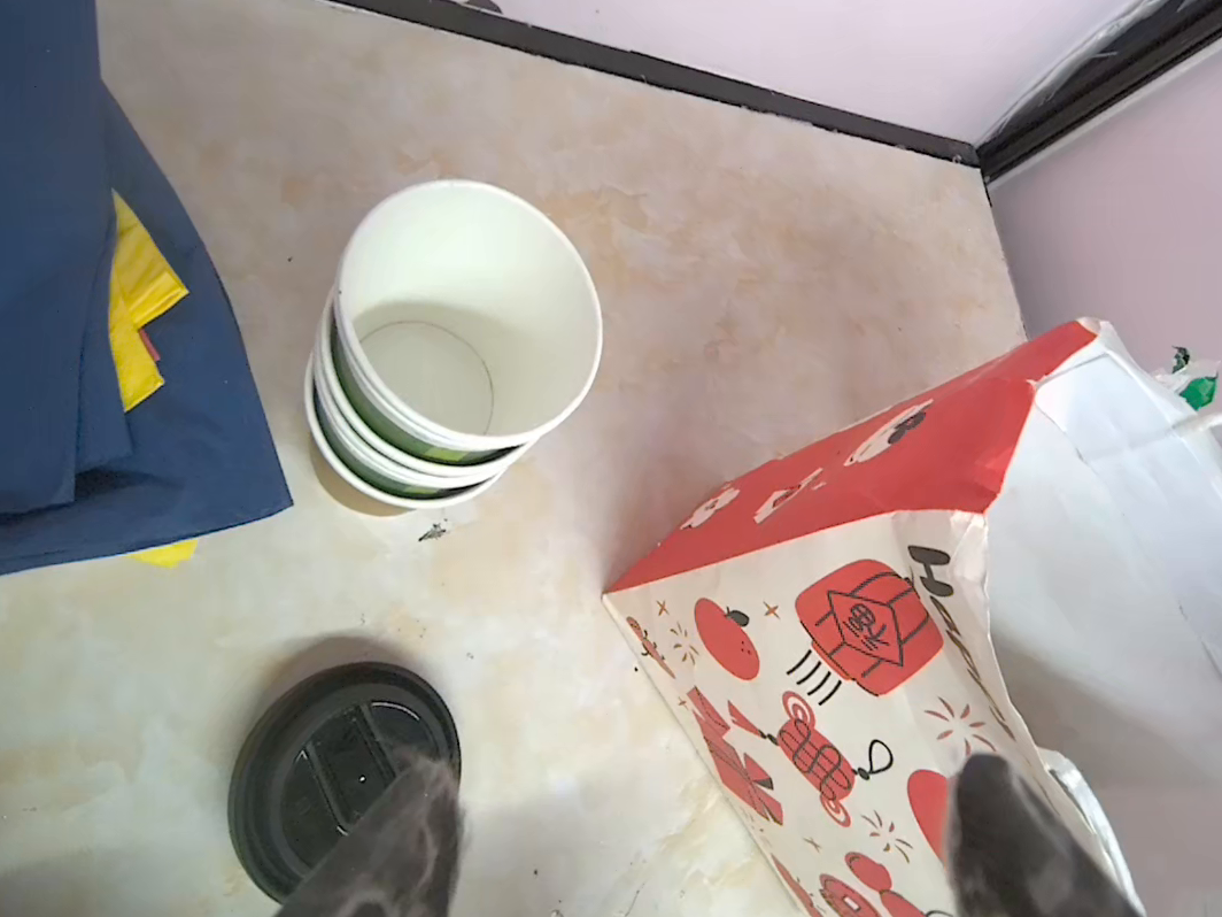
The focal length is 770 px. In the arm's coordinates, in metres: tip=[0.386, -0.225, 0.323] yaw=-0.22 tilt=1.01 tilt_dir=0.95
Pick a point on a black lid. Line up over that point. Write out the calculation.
Black lid: pixel (331, 744)
Spot straight below the gripper: (326, 769)
Error right in the picture: about 0.000 m
Error up in the picture: about 0.008 m
Picture right, in the arm's axes = (cos(yaw), sin(yaw)) = (cos(-0.22), sin(-0.22)) = (0.976, -0.218)
Picture up, in the arm's axes = (-sin(yaw), cos(yaw)) = (0.218, 0.976)
Move = error right * picture right + error up * picture up = 0.000 * (0.976, -0.218) + 0.008 * (0.218, 0.976) = (0.002, 0.008) m
Goal = tip + move = (0.386, -0.225) + (0.002, 0.008) = (0.388, -0.217) m
Distance to move = sqrt(0.002^2 + 0.008^2) = 0.008 m
Lined up already (within 0.02 m)? 0.008 < 0.02, so yes
